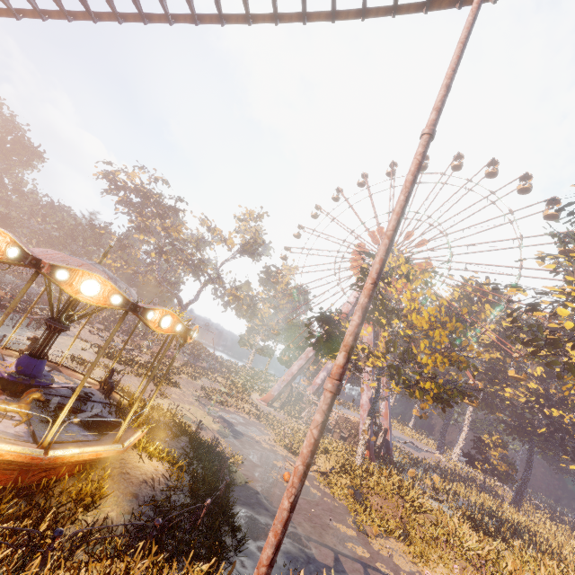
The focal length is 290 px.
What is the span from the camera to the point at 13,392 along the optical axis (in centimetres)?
824

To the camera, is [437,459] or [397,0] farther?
[437,459]

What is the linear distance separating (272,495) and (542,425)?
50362 millimetres

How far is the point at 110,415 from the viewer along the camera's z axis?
981 centimetres

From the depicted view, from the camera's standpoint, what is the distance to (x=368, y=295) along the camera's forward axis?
3617 mm

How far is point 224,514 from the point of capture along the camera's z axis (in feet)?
30.9

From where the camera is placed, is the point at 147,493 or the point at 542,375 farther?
the point at 542,375

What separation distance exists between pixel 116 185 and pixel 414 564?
5660cm

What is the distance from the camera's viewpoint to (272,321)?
2972 inches

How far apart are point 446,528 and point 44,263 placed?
68.2 ft

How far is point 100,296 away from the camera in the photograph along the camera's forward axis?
6543mm

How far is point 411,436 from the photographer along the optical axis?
68.3 meters

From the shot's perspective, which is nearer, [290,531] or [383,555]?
[290,531]

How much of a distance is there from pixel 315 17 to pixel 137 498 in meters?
15.1

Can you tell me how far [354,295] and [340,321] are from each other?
55.8 ft

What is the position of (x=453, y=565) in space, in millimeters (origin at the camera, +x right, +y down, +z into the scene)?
(7590, 12732, 13164)

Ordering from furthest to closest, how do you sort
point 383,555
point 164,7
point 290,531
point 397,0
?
1. point 383,555
2. point 290,531
3. point 164,7
4. point 397,0

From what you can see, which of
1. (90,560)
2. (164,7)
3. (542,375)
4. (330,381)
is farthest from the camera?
(542,375)

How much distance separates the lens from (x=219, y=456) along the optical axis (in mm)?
13461

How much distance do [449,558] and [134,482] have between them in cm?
1532

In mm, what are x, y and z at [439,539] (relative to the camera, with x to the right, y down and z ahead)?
(7743, 12813, 14617)

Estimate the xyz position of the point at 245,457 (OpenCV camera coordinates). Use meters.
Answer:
(-2.51, 10.22, 17.27)

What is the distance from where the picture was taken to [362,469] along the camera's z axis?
71.8ft
